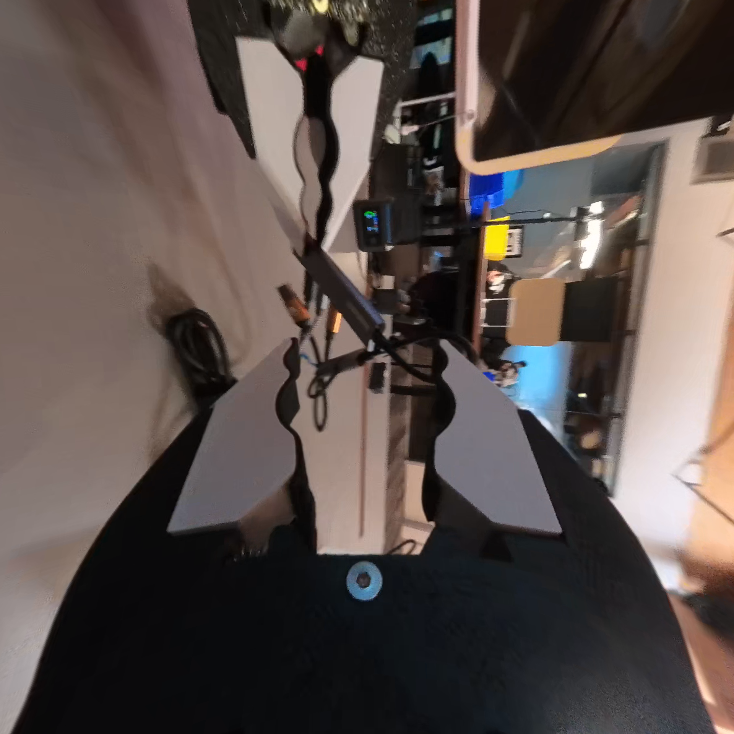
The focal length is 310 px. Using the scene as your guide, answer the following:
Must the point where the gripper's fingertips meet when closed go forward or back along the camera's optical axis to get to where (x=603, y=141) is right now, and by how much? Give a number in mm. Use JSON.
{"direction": "forward", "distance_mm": 276}

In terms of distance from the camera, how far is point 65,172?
156 millimetres

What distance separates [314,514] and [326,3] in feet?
1.547

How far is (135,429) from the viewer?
0.650 ft

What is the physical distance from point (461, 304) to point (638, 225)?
2.969 meters

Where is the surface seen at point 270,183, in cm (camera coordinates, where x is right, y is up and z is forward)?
(-5.0, 9.5, 15.9)

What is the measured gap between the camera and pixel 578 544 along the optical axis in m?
0.058

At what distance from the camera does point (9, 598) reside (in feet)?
0.489

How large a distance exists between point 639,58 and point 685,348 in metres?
3.914

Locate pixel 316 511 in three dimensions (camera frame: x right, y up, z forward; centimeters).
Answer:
(-7.2, -20.8, 44.4)

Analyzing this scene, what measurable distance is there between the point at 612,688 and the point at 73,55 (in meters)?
0.290

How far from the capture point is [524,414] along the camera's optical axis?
0.294ft

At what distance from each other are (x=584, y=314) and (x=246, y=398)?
171.1cm

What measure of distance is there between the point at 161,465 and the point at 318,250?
15.6 centimetres

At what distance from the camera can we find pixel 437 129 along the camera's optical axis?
2.233 metres

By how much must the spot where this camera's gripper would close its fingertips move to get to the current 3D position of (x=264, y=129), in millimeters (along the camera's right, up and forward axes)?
(-47, 96, -11)

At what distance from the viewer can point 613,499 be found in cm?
350.9

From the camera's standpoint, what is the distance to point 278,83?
13.2 cm

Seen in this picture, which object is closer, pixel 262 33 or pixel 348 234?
pixel 262 33

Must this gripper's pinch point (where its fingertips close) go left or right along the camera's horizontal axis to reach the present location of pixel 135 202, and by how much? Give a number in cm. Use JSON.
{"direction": "left", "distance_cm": 14.1}

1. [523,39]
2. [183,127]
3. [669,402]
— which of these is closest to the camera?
[183,127]

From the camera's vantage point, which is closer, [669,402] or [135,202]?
[135,202]

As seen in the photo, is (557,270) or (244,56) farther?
(557,270)

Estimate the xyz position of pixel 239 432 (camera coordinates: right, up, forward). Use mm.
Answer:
(-35, -18, 84)

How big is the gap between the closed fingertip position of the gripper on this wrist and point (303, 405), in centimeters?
25.6

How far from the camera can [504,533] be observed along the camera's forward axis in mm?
61

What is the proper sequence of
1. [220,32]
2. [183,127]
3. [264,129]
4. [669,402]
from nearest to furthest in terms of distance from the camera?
[220,32] < [264,129] < [183,127] < [669,402]
